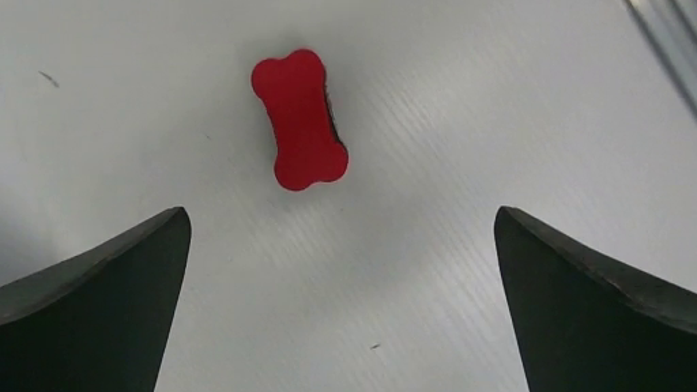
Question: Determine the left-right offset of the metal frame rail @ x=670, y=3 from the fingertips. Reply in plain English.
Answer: 0.189 metres to the right, roughly.

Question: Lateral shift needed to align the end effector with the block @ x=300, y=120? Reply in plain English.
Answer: About 0.023 metres to the left.

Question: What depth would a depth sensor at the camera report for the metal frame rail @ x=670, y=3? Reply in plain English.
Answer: Maybe 0.303 metres.

